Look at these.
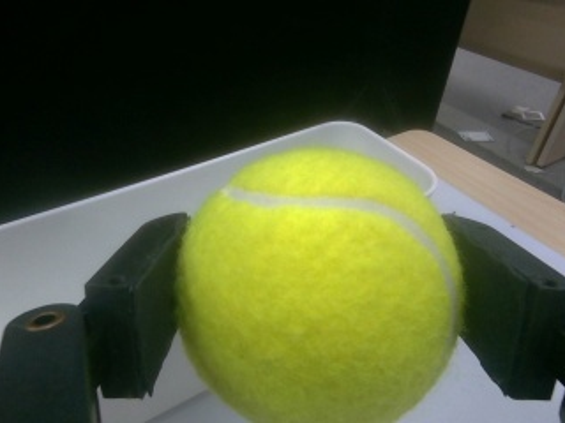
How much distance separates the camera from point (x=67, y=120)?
1.027 m
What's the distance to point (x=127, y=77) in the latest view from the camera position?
1.028 m
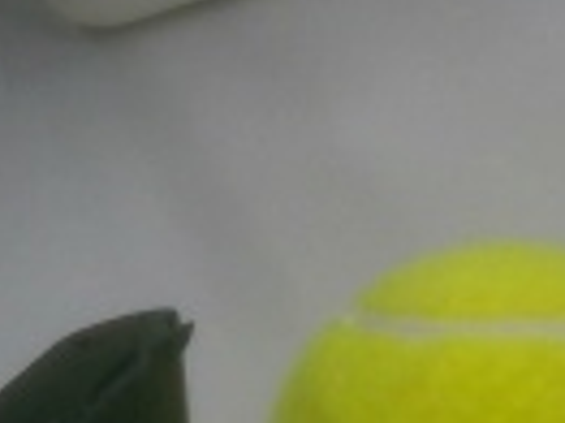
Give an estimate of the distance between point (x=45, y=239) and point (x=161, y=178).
0.031 m
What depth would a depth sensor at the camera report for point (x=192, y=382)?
0.195 m
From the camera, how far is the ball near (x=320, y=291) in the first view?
0.059 m
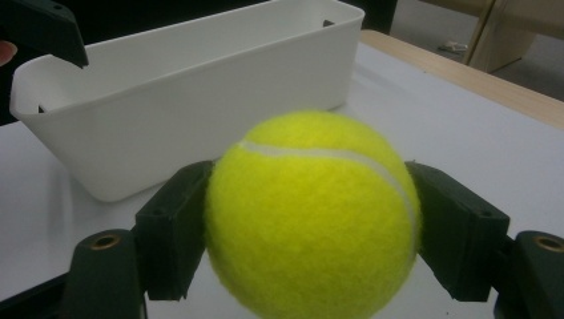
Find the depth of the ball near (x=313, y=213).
0.059 m
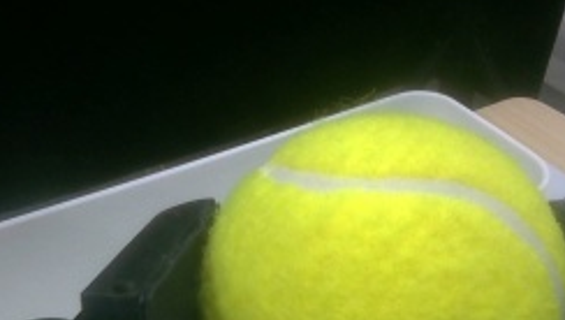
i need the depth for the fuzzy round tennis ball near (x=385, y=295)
0.057 m
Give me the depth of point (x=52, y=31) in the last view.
1.041 m
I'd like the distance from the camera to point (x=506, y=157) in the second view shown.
0.225 m
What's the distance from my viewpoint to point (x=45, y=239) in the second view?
0.234 m
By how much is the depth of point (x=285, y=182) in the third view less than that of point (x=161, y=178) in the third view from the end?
0.181 m
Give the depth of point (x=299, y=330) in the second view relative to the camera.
0.198 m
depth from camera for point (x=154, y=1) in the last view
1.075 m
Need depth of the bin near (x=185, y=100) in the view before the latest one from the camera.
0.213 m
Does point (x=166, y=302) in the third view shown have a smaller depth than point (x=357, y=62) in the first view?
yes
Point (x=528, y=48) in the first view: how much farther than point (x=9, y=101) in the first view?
0.549 m
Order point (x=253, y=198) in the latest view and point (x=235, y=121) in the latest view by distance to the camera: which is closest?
point (x=253, y=198) in the latest view
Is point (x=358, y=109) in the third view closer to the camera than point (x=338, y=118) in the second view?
no
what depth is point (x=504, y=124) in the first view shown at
1.873 m
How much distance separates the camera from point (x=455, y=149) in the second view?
0.230 m
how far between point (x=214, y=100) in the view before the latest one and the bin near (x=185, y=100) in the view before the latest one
0.023 m
